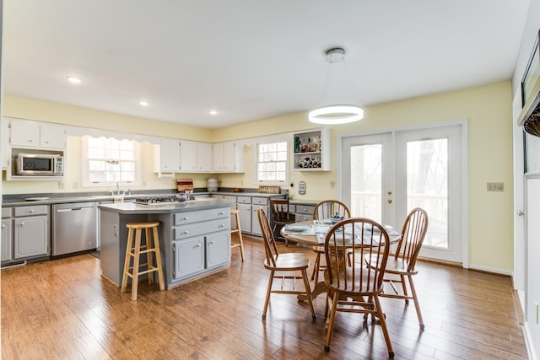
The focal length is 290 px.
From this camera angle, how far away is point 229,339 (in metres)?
2.19

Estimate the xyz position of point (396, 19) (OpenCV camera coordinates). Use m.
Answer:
(0.99, -1.26, 2.25)

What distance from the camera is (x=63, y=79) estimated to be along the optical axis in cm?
348

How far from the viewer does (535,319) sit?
1930 millimetres

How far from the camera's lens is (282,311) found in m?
2.60

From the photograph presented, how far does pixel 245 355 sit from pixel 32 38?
10.4 ft

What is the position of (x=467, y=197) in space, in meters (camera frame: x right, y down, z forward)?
(2.57, 0.23, 3.74)

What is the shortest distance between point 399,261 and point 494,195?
1.98 meters

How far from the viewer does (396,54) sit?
111 inches

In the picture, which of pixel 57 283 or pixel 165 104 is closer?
pixel 57 283

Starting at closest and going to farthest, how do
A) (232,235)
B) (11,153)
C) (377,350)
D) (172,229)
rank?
(377,350)
(172,229)
(11,153)
(232,235)

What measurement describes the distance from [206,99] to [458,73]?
3294 millimetres

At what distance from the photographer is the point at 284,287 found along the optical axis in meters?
3.16

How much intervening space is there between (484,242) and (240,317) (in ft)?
10.6

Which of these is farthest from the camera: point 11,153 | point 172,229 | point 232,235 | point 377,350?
point 232,235

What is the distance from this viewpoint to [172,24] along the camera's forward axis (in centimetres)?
234

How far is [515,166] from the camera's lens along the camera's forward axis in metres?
3.10

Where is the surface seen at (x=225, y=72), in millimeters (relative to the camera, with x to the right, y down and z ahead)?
(-513, -1242, 3324)

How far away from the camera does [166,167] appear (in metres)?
5.88

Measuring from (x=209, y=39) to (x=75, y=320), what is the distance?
8.87 feet

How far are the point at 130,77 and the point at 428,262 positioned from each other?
4.59 meters

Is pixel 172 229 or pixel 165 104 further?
pixel 165 104

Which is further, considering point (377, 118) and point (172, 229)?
point (377, 118)
